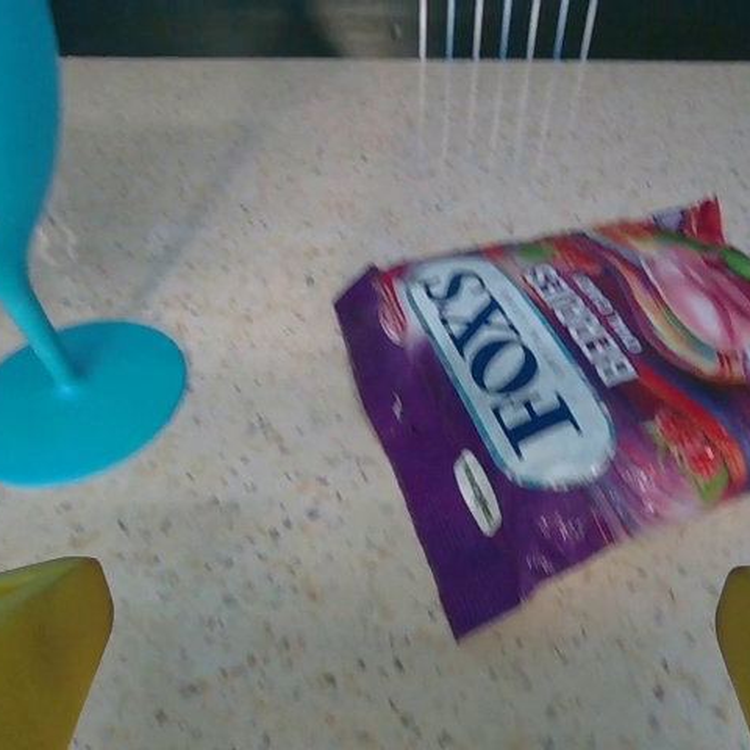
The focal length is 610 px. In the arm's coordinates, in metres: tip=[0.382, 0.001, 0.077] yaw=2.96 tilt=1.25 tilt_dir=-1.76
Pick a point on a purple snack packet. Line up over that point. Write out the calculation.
Purple snack packet: at (571, 391)
Spot straight below the gripper: (409, 724)
Gap right in the picture ≈ 0.046 m
Gap up in the picture ≈ 0.078 m
Picture right, in the arm's axes = (cos(yaw), sin(yaw)) = (cos(2.96), sin(2.96)) = (-0.984, 0.181)
Picture up, in the arm's axes = (-sin(yaw), cos(yaw)) = (-0.181, -0.984)
Move = gap right * picture right + gap up * picture up = 0.046 * (-0.984, 0.181) + 0.078 * (-0.181, -0.984) = (-0.059, -0.068) m
Goal = tip + move = (0.382, 0.001) + (-0.059, -0.068) = (0.323, -0.067) m
Length of the move = sqrt((-0.059)^2 + (-0.068)^2) = 0.090 m
Lined up already (within 0.02 m)? 0.090 >= 0.02, so no
